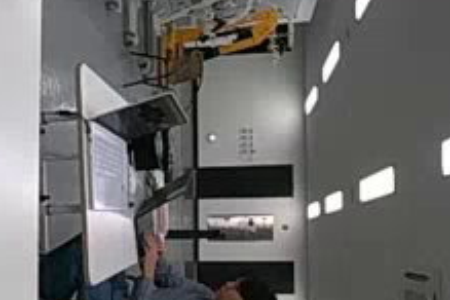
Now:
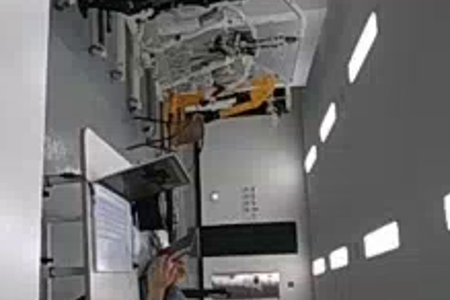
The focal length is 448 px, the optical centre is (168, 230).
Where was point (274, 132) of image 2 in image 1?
[274, 71]
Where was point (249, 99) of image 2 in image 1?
[251, 35]
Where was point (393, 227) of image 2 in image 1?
[389, 172]
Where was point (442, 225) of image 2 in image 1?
[438, 171]
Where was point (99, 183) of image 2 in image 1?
[95, 122]
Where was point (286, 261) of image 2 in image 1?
[281, 205]
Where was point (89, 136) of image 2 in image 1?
[85, 73]
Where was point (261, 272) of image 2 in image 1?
[256, 214]
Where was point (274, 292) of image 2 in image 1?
[268, 235]
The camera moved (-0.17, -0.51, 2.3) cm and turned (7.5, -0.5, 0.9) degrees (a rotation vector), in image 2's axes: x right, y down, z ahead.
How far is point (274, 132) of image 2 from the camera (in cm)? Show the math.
In image 1: (274, 71)
Lens distortion: small
Without the rotation = (274, 71) rotated by (-7.5, 0.5, -0.9) degrees = (272, 133)
Shift in x = 272 - 274 = -2 px, too small to triangulate
Depth by eye ≈ 677.0 cm
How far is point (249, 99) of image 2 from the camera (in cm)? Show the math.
In image 1: (251, 35)
Lens distortion: small
Without the rotation = (251, 35) rotated by (-7.5, 0.5, -0.9) degrees = (249, 100)
Shift in y = 100 - 99 = 1 px, too small to triangulate
Depth by eye ≈ 585.3 cm
